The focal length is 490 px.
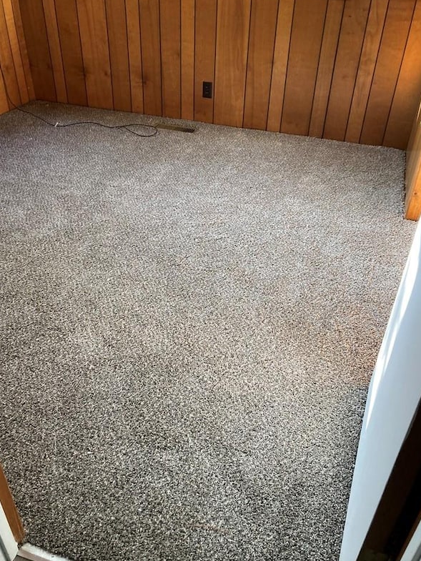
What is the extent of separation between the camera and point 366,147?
123 inches

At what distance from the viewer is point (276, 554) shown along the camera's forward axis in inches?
45.3

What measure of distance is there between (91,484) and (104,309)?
0.71m

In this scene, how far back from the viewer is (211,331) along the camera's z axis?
1.77m

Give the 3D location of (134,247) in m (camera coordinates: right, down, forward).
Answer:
(-0.34, -0.15, 2.19)

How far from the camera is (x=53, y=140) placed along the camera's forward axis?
3.09m

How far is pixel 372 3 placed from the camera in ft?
8.99

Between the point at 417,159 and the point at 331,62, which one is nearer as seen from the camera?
the point at 417,159

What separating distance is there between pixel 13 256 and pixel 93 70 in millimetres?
1889

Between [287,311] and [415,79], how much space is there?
1.86m

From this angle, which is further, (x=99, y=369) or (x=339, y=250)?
(x=339, y=250)

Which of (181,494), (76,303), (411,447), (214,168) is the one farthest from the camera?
(214,168)

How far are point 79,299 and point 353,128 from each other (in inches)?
84.5

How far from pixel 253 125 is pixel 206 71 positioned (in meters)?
0.46

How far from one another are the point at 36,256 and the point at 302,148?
181cm

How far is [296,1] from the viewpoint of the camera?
112 inches

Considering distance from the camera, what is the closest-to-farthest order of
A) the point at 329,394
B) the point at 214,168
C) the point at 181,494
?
the point at 181,494 → the point at 329,394 → the point at 214,168

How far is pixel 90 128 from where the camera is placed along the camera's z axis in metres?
3.27

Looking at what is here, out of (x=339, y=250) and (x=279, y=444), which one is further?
(x=339, y=250)

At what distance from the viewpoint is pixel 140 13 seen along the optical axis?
10.3ft

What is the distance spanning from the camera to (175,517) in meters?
1.22

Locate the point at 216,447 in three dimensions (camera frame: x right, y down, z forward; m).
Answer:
(0.02, 0.47, 1.38)

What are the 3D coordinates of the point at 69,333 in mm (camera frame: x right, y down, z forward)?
(-497, 187, 1738)
